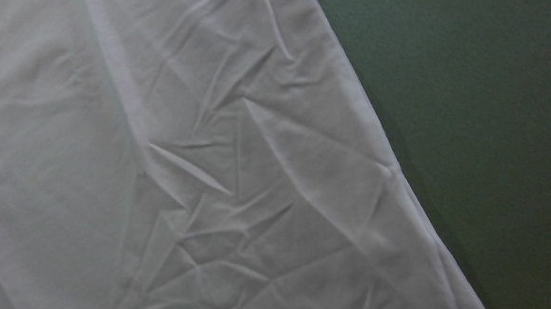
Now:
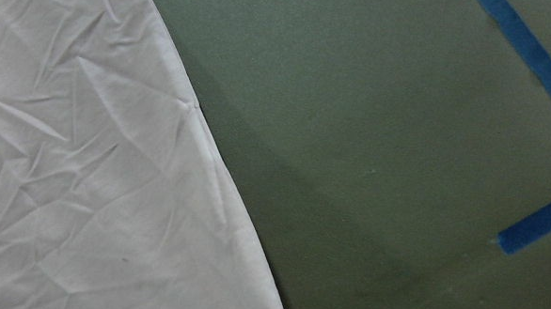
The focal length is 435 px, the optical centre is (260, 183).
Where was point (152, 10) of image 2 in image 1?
[335, 46]
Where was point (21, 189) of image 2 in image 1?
[178, 244]
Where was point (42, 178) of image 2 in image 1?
[203, 235]
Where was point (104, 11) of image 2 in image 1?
[275, 46]
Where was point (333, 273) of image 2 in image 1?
out of view
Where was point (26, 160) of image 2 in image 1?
[184, 212]
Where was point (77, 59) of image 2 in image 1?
[243, 101]
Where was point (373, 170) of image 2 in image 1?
out of view
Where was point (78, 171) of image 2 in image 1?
[245, 231]
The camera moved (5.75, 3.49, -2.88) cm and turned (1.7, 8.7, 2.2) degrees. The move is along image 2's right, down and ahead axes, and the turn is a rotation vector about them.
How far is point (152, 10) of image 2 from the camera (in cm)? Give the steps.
Same point in image 1: (335, 46)
Lens distortion: small
With the camera's turn undone = (335, 46) rotated by (-1.7, -8.7, -2.2) degrees = (263, 60)
Disparity in x = 263 − 152 = 111 px
Pixels from centre = 263 − 260 = 3 px
Depth = (focal length × move right − pixels from centre × move ahead) ÷ disparity = (435 × 5.75 − 3 × (-2.88)) ÷ 111 = (2501.25 − (-8.64)) ÷ 111 = 2509.89 ÷ 111 = 22.6 cm
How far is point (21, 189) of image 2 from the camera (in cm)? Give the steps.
Same point in image 1: (178, 244)
Lens distortion: small
With the camera's turn undone = (178, 244) rotated by (-1.7, -8.7, -2.2) degrees = (109, 265)
Disparity in x = 109 − 21 = 88 px
Pixels from centre = 109 − 260 = -151 px
Depth = (focal length × move right − pixels from centre × move ahead) ÷ disparity = (435 × 5.75 − (-151) × (-2.88)) ÷ 88 = (2501.25 − 434.88) ÷ 88 = 2066.37 ÷ 88 = 23.5 cm
